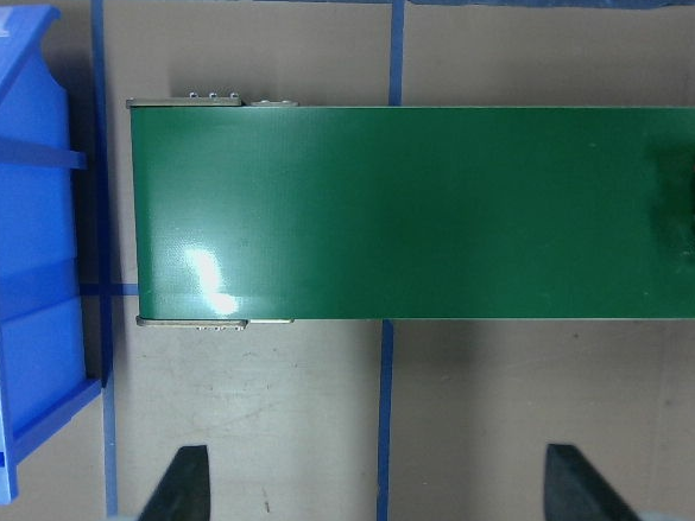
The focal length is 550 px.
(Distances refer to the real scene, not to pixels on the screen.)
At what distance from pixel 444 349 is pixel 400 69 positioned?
236mm

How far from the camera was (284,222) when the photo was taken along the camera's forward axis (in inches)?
15.36

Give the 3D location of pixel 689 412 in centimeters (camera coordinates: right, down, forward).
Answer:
(29.8, 13.3, 48.3)

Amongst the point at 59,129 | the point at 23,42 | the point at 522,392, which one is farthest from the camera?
the point at 522,392

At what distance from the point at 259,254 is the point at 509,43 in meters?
0.26

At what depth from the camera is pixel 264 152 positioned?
384mm

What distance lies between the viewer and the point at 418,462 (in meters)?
0.48

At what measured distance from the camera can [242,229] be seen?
39.0 cm

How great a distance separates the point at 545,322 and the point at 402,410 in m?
0.14

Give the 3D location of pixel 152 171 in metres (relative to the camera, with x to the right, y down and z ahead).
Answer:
(-0.137, -0.063, 0.385)

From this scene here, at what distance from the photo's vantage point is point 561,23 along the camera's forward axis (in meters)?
0.44

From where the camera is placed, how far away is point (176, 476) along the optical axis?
126mm

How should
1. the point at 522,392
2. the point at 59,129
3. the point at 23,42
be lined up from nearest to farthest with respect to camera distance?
1. the point at 23,42
2. the point at 59,129
3. the point at 522,392

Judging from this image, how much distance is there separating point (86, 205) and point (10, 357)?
0.486 feet

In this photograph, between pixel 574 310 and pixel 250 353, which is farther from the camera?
pixel 250 353

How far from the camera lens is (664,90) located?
45.0 centimetres

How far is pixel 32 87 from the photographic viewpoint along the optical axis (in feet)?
1.25

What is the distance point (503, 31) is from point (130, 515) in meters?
0.52

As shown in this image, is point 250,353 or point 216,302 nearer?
point 216,302

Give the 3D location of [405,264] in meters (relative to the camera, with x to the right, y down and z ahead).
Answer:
(0.042, 0.003, 0.394)

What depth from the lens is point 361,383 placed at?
476 millimetres

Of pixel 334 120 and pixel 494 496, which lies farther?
pixel 494 496

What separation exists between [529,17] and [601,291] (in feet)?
0.73
